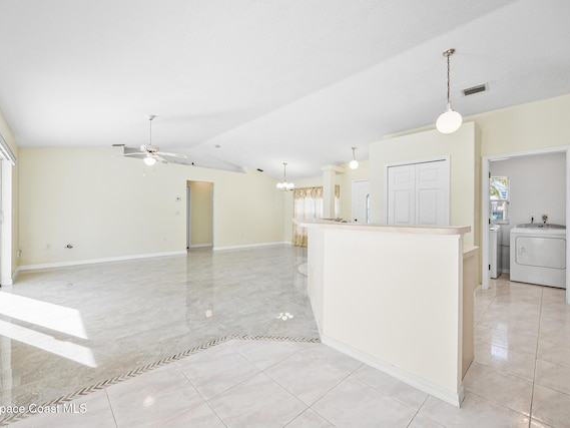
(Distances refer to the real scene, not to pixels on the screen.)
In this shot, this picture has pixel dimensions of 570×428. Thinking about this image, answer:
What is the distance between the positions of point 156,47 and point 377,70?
2.49 meters

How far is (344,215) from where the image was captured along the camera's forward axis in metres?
7.83

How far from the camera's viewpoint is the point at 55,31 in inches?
76.8

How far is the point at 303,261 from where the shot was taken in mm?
6398

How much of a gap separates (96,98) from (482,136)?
573 cm

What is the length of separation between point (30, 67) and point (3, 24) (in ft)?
2.26

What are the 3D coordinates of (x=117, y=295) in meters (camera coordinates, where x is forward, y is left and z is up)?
(3.60, 2.44, -1.18)

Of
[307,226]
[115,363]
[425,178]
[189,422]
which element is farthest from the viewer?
[425,178]

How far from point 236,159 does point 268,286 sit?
16.2 feet

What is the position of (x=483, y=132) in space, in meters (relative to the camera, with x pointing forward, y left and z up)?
(4.29, -3.15, 1.30)

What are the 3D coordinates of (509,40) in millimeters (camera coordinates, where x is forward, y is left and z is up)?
(2645, -2189, 1702)

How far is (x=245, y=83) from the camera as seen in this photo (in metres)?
3.30

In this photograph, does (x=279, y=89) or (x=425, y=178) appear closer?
(x=279, y=89)

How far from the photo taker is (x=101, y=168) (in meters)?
5.86

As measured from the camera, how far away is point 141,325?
8.69 ft

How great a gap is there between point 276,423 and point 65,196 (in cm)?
645

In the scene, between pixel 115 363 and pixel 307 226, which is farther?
pixel 307 226

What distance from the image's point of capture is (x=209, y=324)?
107 inches

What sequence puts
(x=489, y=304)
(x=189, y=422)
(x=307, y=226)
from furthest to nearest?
(x=489, y=304) > (x=307, y=226) > (x=189, y=422)

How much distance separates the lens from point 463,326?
6.17 ft

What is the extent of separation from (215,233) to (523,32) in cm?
745

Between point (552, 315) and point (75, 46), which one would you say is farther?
point (552, 315)

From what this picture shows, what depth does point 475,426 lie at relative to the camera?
1.46 metres
